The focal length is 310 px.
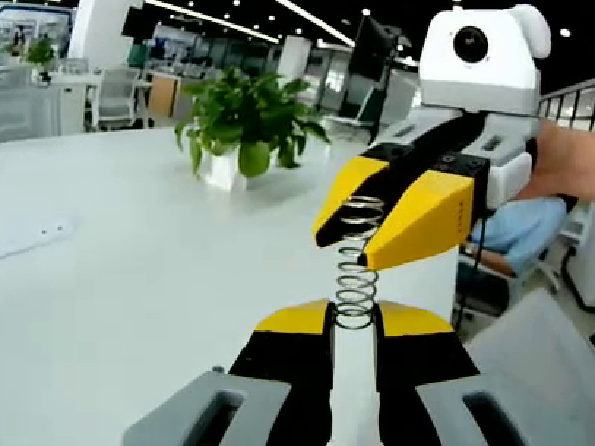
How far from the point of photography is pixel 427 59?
6.62 inches

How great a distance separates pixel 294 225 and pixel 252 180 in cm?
26.3

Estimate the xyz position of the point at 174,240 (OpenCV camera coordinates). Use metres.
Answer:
(-0.214, 0.036, 0.512)

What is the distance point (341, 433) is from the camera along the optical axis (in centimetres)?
25.8

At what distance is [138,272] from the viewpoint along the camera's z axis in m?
0.41

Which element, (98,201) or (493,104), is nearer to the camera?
(493,104)

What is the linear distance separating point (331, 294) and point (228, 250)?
0.615 feet

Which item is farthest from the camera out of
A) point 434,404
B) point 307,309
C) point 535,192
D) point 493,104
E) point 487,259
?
point 487,259

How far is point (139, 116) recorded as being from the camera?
9.445 feet

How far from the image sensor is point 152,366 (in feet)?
0.93

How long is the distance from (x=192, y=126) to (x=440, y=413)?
0.79 m

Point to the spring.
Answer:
(357, 266)

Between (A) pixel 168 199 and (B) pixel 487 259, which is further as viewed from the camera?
(B) pixel 487 259

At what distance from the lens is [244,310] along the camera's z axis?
0.41 m

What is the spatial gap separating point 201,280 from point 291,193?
45.7 centimetres

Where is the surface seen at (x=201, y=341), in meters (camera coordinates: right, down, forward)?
(-0.117, 0.142, 0.338)

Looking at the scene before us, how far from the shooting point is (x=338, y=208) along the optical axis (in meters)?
0.13

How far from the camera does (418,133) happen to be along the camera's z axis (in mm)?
161
